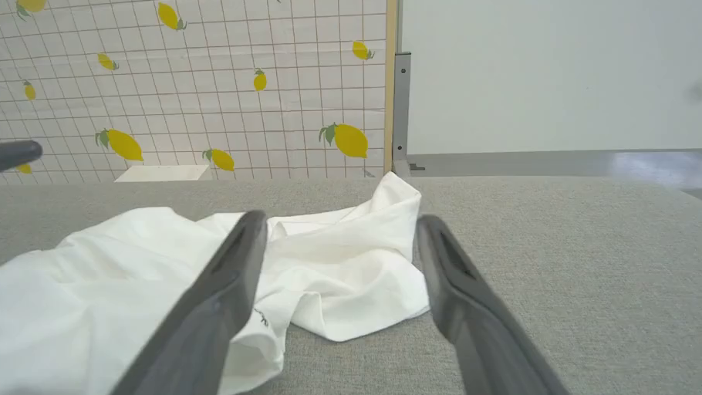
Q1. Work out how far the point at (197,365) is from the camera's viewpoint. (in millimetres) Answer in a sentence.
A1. The z-distance from the camera to the point at (197,365) is 71 millimetres.

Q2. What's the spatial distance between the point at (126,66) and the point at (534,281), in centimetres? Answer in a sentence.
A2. The direct distance between the point at (126,66) and the point at (534,281) works out to 95.7 centimetres.

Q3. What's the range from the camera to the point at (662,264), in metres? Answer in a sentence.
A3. The depth of the point at (662,264) is 0.301 metres.

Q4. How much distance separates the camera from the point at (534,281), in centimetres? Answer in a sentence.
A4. The estimated depth of the point at (534,281) from the camera is 28.3 centimetres.

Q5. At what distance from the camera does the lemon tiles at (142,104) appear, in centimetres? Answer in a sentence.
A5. The lemon tiles at (142,104) has a depth from the camera of 91.2 centimetres.

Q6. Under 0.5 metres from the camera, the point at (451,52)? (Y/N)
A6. N

